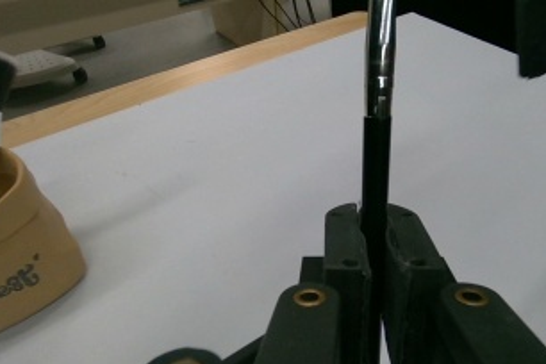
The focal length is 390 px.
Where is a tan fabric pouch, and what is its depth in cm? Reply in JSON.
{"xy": [16, 261], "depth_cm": 20.1}
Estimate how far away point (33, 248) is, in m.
0.207
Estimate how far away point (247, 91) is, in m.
0.406
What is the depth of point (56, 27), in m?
1.164
